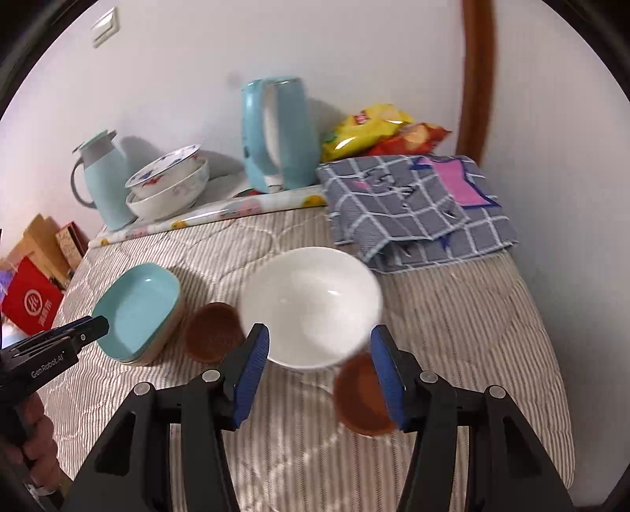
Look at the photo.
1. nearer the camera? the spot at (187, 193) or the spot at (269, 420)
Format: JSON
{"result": "spot at (269, 420)"}
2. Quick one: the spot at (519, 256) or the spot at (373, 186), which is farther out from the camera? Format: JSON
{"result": "spot at (519, 256)"}
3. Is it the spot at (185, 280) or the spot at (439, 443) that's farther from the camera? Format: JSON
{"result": "spot at (185, 280)"}
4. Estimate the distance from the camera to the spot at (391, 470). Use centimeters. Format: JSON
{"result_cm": 14.7}
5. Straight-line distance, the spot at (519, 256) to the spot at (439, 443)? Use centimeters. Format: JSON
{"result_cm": 50.6}
